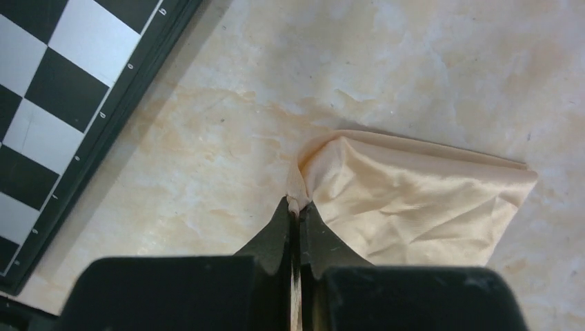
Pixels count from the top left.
the spot at (370, 227) distance to camera: 23.2 cm
the spot at (568, 223) camera range: 24.8 cm
the spot at (366, 221) compared to the spot at (113, 119), nearer: the spot at (113, 119)
distance the spot at (370, 227) to the spot at (366, 221): 0.7 cm
the spot at (310, 100)-the spot at (354, 227) closer to camera: the spot at (310, 100)
range to the spot at (143, 196): 22.1 cm
